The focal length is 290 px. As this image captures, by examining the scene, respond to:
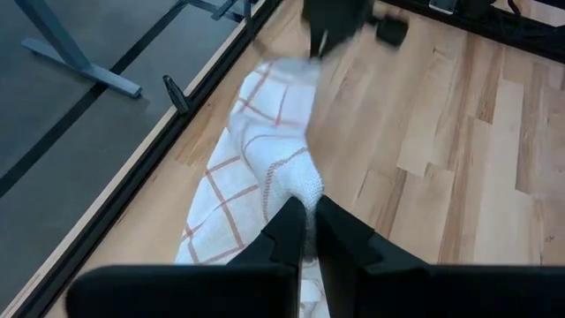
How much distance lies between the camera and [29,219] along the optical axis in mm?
1200

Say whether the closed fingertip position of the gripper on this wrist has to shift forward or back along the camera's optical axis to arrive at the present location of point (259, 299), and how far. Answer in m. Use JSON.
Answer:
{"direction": "back", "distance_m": 0.074}

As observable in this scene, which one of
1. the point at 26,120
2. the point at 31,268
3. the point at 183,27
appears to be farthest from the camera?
the point at 183,27

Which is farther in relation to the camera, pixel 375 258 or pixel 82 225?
pixel 82 225

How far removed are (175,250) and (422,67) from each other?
0.541 metres

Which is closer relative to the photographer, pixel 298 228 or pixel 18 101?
pixel 298 228

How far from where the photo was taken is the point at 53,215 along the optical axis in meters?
1.213

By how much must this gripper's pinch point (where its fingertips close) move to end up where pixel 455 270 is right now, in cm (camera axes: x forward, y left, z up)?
(-7.4, -1.1, 0.6)

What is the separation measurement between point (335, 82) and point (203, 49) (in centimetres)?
149.0

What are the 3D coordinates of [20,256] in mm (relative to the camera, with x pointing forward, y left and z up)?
(1136, 1060, -377)

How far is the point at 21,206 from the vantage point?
48.10 inches

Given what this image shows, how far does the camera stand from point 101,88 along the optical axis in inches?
59.82

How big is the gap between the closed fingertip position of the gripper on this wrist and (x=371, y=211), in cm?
32.9

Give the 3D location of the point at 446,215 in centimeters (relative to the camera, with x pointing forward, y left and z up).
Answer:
(41.6, -23.7, -7.8)

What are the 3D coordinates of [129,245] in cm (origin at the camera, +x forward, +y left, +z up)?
(37.4, 20.5, -10.9)

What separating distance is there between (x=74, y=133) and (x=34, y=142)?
177 mm

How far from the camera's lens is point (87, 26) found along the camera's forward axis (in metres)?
1.817

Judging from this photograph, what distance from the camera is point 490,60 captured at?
22.51 inches

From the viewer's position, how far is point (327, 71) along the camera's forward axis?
1.752ft

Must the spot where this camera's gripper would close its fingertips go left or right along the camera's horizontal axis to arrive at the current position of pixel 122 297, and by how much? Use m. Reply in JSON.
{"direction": "left", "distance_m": 0.030}

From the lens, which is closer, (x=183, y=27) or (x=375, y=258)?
(x=375, y=258)

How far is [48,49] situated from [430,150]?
196.7cm

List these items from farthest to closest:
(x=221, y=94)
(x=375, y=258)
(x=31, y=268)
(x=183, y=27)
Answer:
1. (x=183, y=27)
2. (x=31, y=268)
3. (x=221, y=94)
4. (x=375, y=258)

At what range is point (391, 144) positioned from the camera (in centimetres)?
46.8

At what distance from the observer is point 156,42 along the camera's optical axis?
5.780 feet

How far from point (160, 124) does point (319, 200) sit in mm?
405

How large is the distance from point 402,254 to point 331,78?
500 mm
